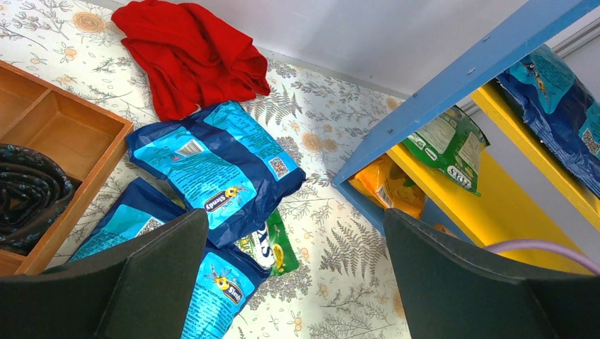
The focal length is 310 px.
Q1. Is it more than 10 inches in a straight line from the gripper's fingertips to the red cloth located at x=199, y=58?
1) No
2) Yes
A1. 2) Yes

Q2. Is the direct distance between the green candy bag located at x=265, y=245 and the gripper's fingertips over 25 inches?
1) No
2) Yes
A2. 1) No

